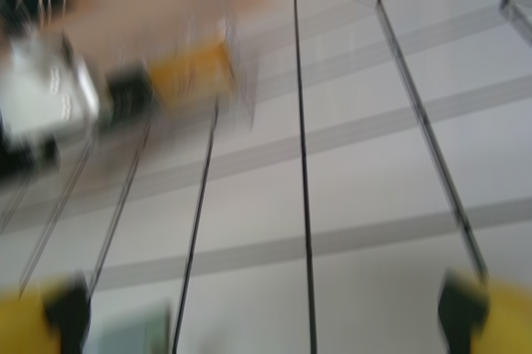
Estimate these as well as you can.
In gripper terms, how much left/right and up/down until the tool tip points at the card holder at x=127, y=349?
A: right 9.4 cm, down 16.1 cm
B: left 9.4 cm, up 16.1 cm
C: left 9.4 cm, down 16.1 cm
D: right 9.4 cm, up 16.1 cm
C

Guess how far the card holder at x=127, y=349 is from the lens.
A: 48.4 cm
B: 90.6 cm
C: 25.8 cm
C

